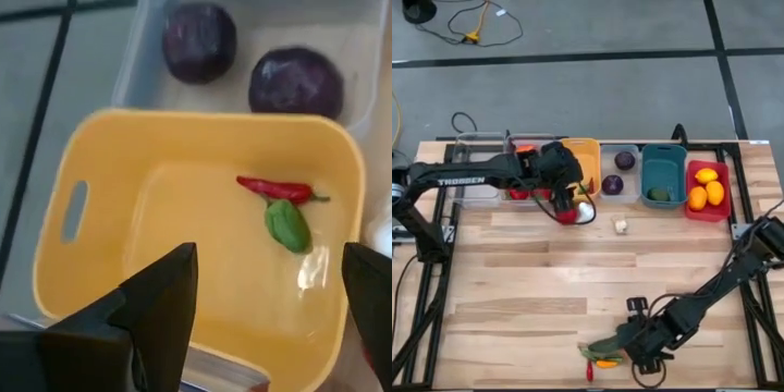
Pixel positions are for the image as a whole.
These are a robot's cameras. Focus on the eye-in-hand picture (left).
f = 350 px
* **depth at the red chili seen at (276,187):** 25.8 centimetres.
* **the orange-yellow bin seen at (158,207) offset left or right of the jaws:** Left: 7.9 centimetres.
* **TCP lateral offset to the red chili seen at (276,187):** Right: 1.7 centimetres.
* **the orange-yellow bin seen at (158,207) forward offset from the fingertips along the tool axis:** 18.7 centimetres.
